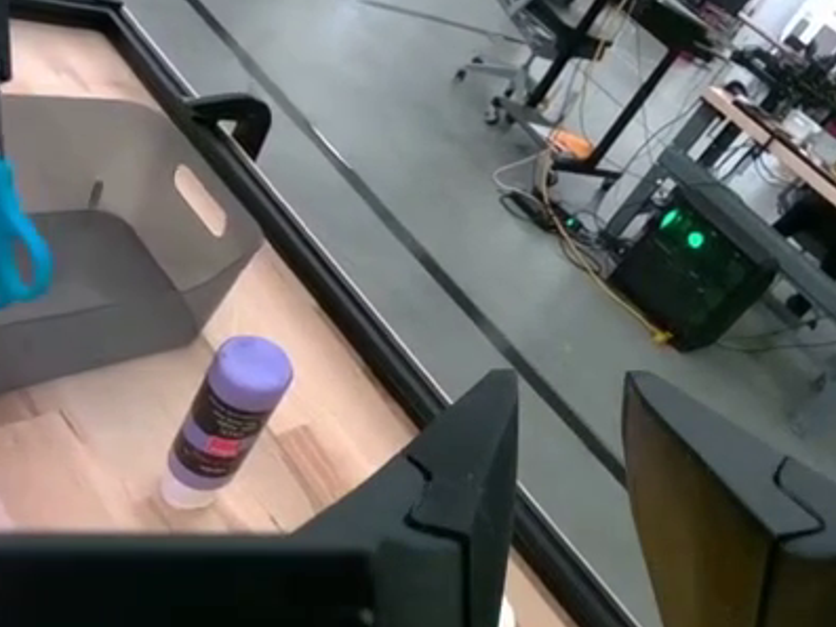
Input: Is the purple bottle more than 2 cm wide, edge to edge? (yes/no)
Output: Yes
Input: What's the distance from my viewpoint to the white cap at <182, 497> (cm)?
Output: 32.8 cm
